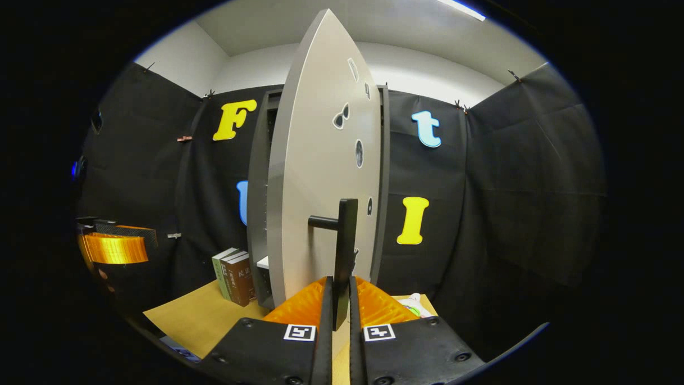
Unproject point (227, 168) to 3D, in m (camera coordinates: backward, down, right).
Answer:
(-0.350, -0.063, -0.261)

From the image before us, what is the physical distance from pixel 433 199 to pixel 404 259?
0.154 m

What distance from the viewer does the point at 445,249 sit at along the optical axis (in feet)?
1.114

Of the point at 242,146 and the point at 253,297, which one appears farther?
the point at 242,146

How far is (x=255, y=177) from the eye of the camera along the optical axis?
0.188 meters

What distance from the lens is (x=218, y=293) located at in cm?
21.6

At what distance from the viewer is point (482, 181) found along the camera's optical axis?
0.285 meters

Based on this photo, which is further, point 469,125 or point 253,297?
point 469,125

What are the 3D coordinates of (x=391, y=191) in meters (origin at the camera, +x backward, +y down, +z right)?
(-0.335, -0.001, 0.095)

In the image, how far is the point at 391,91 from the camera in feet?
1.120

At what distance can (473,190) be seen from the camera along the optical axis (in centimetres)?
30.9

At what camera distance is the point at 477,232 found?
28.2 cm

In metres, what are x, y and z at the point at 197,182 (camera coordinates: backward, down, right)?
(-0.349, -0.032, -0.365)

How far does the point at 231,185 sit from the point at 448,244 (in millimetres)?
513

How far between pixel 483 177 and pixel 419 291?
329mm

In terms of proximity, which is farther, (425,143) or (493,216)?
(425,143)

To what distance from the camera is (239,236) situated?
35.3cm

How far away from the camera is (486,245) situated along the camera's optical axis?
0.819 ft

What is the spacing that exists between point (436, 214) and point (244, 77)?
0.702 m

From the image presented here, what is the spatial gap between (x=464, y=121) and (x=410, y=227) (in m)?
0.321

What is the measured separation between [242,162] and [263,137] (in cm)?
20.4
